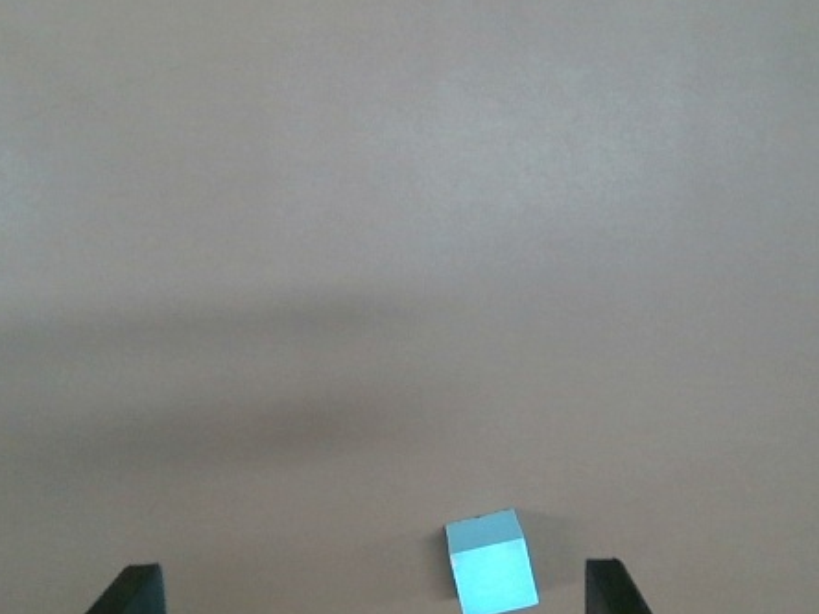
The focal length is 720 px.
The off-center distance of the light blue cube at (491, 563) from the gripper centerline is 67mm right.
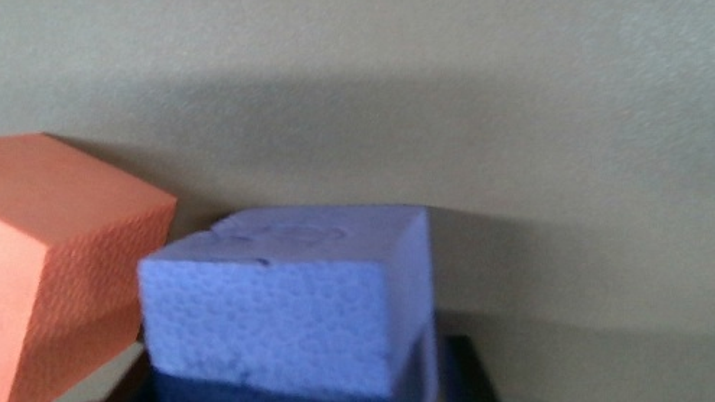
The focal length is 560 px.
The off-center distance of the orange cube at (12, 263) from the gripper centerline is 73mm left.
